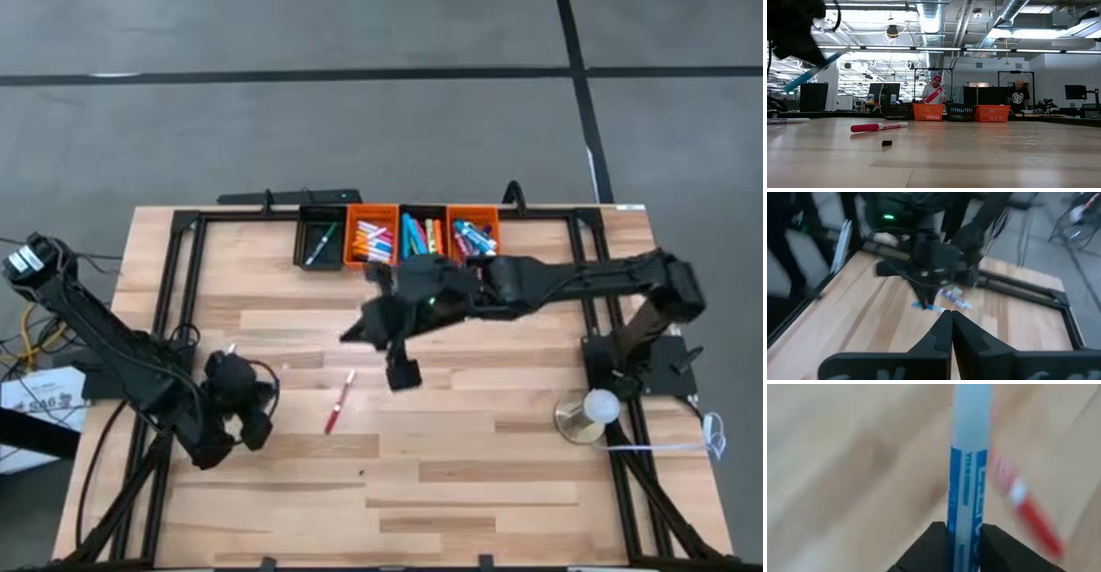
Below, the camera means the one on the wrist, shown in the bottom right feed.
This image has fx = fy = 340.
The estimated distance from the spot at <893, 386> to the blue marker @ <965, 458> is 20.8 centimeters.
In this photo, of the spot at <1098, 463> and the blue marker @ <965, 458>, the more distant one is the spot at <1098, 463>.
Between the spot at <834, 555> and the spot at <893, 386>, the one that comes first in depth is the spot at <834, 555>.
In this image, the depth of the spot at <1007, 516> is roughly 24.3 centimeters.
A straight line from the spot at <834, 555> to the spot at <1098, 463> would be 22.1 centimeters long.
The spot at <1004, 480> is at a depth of 25.6 centimeters.
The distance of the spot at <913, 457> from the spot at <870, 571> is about 8.9 centimeters.
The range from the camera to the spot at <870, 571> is 20.9 centimeters.
